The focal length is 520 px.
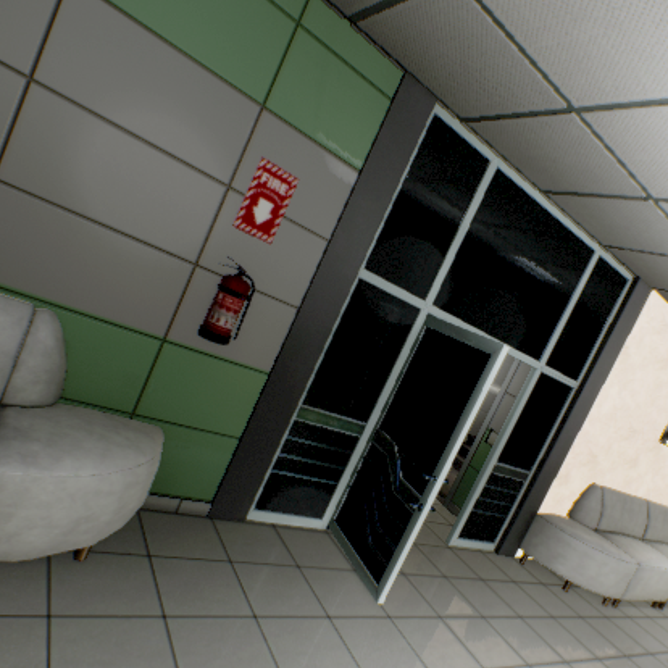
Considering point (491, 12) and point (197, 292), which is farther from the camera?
point (197, 292)

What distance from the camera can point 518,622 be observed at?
13.0 ft

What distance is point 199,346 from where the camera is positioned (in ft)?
11.1

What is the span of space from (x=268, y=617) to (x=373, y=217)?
2610 millimetres

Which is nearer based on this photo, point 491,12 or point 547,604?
point 491,12

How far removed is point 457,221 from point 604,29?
1.91 meters

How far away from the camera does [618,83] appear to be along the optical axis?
2.42 meters

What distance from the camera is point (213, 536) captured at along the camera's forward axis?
3.48 m

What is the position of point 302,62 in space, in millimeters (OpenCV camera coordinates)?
(-158, -1576, 3218)

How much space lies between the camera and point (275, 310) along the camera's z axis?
3.54 metres

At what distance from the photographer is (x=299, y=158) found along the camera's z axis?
3354 millimetres

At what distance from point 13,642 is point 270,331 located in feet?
6.83

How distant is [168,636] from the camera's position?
2.46 m

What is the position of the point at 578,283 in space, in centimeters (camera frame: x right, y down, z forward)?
(238, -48, 480)

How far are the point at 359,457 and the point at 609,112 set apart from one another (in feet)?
9.63

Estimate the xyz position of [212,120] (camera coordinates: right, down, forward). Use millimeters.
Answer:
(-654, -1175, 3099)

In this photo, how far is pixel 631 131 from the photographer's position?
273 cm

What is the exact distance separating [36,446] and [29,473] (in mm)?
177

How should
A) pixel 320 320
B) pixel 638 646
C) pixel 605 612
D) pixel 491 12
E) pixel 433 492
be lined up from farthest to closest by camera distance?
pixel 605 612
pixel 638 646
pixel 320 320
pixel 433 492
pixel 491 12

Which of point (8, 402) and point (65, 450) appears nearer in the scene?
point (65, 450)

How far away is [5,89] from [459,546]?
4.94m

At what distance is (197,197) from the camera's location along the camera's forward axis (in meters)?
3.17

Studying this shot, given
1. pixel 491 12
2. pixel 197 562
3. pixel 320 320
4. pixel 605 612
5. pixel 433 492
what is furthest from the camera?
pixel 605 612
